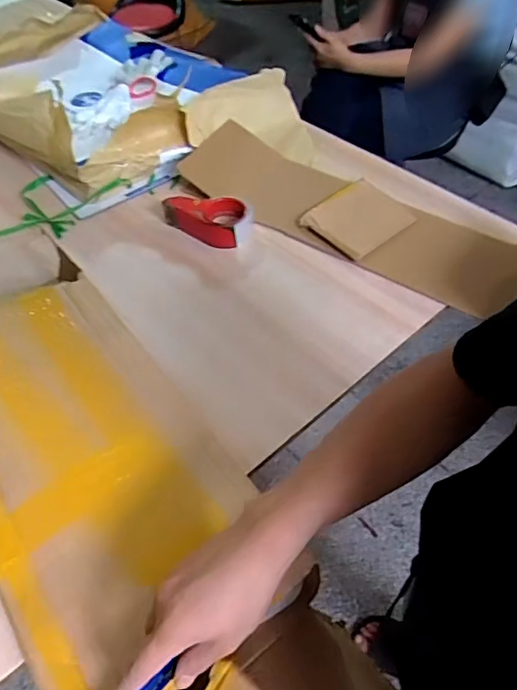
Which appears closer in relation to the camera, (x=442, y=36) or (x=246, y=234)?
(x=246, y=234)

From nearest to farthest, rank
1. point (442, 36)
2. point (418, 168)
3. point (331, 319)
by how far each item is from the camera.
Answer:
point (331, 319) < point (442, 36) < point (418, 168)

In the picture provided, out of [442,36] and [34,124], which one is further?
[442,36]

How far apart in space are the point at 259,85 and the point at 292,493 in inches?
42.78

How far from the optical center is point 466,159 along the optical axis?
2.09 metres

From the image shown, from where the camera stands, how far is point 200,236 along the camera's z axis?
1.01m

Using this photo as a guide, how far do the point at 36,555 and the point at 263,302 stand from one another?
53.1 centimetres

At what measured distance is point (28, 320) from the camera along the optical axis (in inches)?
29.15

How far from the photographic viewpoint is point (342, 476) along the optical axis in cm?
41.7

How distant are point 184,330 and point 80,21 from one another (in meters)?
1.18

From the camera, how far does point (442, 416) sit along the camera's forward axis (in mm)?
452

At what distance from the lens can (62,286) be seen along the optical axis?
79.4cm

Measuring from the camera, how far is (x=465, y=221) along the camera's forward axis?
0.98m

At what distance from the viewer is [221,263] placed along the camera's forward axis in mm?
987

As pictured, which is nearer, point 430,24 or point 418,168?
point 430,24

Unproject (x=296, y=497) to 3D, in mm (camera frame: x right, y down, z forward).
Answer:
(29, 117, 408)

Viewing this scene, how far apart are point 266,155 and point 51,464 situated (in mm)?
798

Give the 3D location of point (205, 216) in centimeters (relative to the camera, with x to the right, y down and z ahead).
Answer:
(-10.2, -24.5, 101.3)

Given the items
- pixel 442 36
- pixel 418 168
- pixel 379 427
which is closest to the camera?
pixel 379 427

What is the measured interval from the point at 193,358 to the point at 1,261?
1.592 feet

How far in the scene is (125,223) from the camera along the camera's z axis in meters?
1.09

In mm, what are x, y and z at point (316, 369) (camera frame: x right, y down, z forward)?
(90, 38, 813)

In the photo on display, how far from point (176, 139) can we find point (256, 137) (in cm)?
17.3
